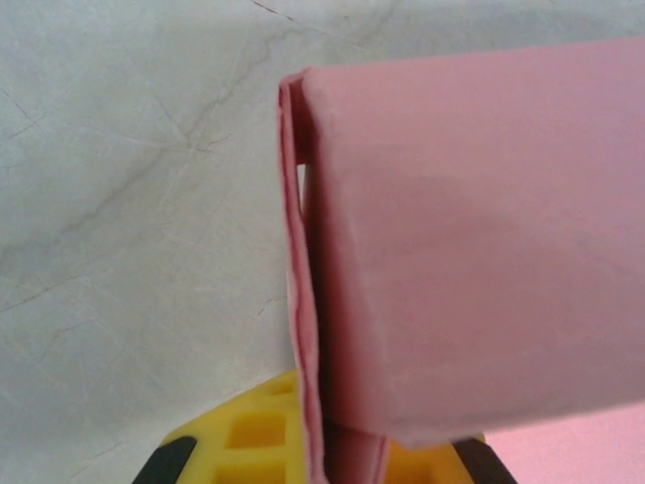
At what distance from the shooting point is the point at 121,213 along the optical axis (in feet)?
0.46

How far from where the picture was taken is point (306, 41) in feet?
0.54

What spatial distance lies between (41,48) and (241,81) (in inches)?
2.85

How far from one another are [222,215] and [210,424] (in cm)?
9.1

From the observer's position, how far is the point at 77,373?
129 millimetres

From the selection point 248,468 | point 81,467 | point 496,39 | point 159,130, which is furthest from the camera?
point 496,39

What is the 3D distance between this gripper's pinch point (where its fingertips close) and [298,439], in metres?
0.03

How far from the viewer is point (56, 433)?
0.12m

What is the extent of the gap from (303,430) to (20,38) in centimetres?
16.8

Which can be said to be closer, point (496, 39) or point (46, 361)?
point (46, 361)

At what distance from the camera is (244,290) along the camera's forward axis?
144mm

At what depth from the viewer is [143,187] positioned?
0.468 ft

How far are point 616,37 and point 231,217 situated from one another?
214 mm

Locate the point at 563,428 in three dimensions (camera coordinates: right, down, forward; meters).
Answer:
(0.099, 0.074, 0.157)

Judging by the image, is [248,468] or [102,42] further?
[102,42]

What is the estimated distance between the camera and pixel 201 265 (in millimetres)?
142

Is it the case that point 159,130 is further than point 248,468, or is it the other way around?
point 159,130

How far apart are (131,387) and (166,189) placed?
7.0 centimetres

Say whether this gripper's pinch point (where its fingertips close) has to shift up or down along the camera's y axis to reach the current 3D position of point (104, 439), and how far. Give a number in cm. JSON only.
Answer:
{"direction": "down", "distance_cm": 2.9}

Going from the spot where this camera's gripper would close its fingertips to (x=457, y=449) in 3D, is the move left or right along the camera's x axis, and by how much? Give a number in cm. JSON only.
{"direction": "right", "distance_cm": 2.0}

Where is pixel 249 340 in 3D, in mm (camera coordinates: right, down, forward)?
(-24, 35, 141)

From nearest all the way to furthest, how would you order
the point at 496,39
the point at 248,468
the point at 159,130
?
the point at 248,468 → the point at 159,130 → the point at 496,39

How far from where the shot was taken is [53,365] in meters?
0.13

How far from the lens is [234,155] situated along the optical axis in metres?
0.15

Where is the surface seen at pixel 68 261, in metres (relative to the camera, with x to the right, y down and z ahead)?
(-0.085, 0.006, 0.134)

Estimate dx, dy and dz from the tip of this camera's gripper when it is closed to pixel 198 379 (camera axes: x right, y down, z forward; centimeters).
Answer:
(-4.2, 1.2, 4.3)

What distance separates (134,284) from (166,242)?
18 millimetres
